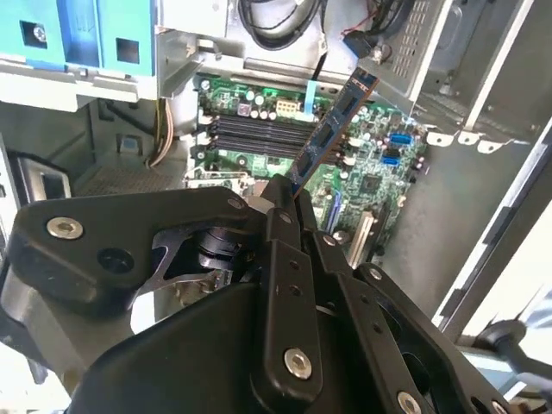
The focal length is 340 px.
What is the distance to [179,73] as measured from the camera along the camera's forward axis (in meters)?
0.233

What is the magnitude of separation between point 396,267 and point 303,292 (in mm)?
361

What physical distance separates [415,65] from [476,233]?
15.2 centimetres

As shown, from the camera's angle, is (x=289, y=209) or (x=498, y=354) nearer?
(x=289, y=209)

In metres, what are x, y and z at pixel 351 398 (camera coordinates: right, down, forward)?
(0.015, 0.038, 0.068)

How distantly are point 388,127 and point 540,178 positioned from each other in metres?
0.160

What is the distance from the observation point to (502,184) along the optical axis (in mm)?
259

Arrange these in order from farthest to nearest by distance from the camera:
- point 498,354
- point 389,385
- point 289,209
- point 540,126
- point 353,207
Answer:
point 498,354, point 353,207, point 540,126, point 289,209, point 389,385

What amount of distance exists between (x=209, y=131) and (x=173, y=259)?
25.7cm

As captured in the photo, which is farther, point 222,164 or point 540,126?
point 222,164

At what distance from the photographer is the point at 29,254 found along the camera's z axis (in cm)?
6.3

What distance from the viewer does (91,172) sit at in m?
0.319

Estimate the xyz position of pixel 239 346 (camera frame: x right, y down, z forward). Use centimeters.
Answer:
(-0.7, 2.8, 6.9)

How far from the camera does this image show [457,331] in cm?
28.5

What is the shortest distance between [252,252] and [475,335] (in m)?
0.598

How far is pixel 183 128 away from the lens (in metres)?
0.353

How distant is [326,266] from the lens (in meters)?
0.104

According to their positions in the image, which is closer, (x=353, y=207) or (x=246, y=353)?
(x=246, y=353)

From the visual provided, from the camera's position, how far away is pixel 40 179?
215mm

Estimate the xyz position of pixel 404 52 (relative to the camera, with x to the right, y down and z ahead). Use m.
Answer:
(0.088, -0.105, 0.230)

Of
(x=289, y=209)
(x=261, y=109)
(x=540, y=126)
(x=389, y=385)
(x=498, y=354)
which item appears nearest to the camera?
(x=389, y=385)

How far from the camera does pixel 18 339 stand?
2.92 inches

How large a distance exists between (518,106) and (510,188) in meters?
0.071
